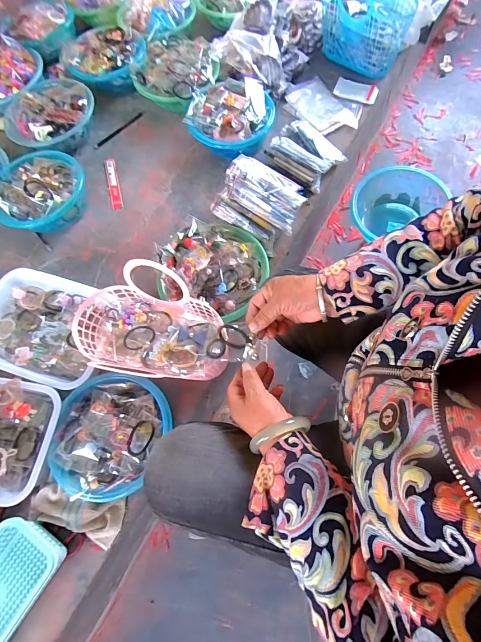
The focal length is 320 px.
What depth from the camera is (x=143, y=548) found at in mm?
760

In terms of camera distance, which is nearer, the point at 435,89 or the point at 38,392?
the point at 38,392

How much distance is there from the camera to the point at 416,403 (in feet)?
0.697

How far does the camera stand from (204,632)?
2.274 ft

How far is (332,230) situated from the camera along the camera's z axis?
3.287ft

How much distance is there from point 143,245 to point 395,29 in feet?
2.934

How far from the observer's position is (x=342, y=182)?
0.925 meters

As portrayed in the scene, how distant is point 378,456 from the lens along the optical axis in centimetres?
22.7

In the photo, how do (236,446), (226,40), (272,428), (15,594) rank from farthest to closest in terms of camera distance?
(226,40) → (15,594) → (236,446) → (272,428)

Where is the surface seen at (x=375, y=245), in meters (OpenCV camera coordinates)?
(0.174, -0.092, 0.381)

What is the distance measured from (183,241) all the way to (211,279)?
108 millimetres

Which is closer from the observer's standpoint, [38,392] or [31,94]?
[38,392]

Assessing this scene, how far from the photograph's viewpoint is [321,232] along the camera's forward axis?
100.5 centimetres

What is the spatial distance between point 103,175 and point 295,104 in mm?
587

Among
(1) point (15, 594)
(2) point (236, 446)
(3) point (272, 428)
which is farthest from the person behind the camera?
(1) point (15, 594)

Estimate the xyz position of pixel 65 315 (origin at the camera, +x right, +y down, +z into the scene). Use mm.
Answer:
(-360, -6, 764)

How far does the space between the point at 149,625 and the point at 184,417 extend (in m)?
0.473

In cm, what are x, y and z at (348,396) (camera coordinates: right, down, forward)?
(12.8, 8.7, 34.7)

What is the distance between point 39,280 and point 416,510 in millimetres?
851

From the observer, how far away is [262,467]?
34.1 centimetres

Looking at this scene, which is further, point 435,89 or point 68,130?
point 435,89

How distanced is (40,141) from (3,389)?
67.8 centimetres

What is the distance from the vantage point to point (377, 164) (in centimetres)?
109.7
